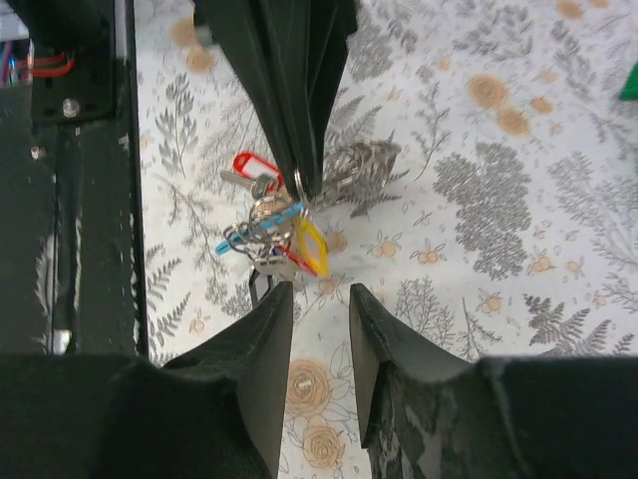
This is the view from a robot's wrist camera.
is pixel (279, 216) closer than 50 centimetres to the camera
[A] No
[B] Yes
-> B
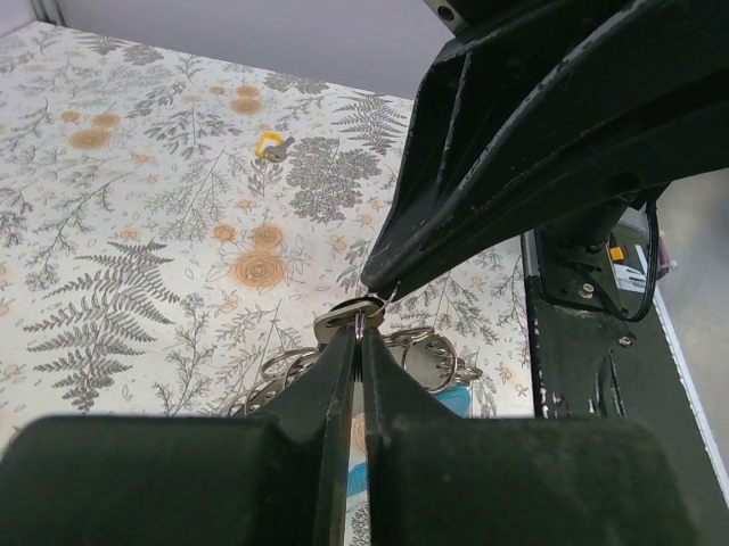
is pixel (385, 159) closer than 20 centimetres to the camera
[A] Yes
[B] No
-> B
